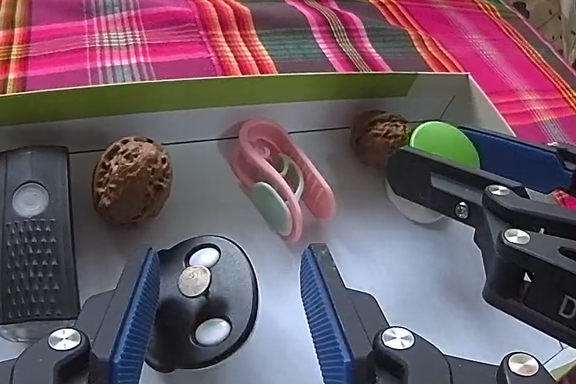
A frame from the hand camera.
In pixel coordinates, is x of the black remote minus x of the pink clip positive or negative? negative
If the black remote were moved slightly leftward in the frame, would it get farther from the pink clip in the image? yes
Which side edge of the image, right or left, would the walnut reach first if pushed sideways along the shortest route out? left
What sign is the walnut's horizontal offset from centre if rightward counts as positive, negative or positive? negative
